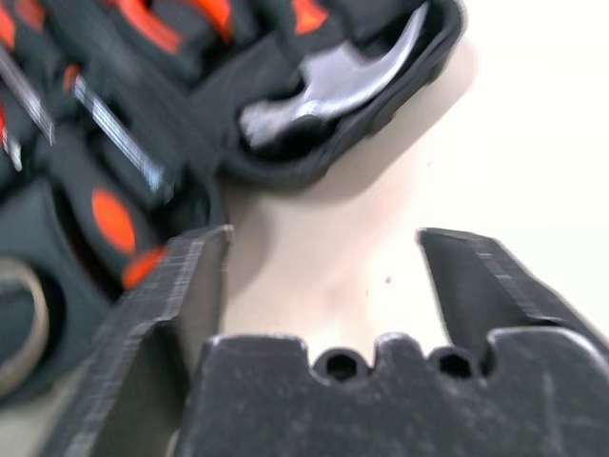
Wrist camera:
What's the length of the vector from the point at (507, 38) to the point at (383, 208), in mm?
114 mm
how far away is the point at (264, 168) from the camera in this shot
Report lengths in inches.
6.4 in
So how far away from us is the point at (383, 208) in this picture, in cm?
16.8 cm
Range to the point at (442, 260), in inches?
3.7 in
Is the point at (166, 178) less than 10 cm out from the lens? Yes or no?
no
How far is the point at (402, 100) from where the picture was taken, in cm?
17.9 cm
